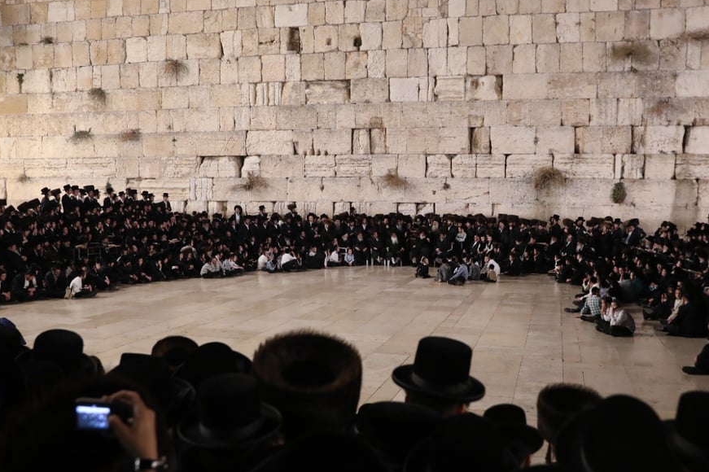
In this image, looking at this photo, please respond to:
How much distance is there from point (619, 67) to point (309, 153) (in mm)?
8998

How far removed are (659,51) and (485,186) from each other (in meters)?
5.65

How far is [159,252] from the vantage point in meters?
14.6

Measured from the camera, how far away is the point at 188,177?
65.0ft

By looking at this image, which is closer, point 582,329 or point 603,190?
point 582,329

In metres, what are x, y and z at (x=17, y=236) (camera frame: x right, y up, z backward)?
(-6.68, -0.03, -12.78)

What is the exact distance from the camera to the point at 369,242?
1677 cm

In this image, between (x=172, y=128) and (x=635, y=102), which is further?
(x=172, y=128)

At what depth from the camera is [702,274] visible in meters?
9.93

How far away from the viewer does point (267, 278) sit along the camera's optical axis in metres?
14.1

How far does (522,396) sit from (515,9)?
14100 mm

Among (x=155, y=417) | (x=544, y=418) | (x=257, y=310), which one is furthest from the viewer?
(x=257, y=310)

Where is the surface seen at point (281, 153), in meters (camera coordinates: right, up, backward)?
(-2.20, 2.49, -18.97)

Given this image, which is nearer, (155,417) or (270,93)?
(155,417)

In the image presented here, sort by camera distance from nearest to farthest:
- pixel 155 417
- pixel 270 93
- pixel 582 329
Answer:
1. pixel 155 417
2. pixel 582 329
3. pixel 270 93

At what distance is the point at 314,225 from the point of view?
17.6 meters

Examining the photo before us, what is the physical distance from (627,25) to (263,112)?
1057 cm

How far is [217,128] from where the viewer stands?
19.5 meters

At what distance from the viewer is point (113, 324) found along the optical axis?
8.65 metres

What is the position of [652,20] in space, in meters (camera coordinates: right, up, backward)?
(7.74, 5.59, -15.66)

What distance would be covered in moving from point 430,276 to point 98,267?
7.06 m

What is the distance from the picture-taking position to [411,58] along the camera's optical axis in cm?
1769

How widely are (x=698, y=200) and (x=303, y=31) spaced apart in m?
12.1
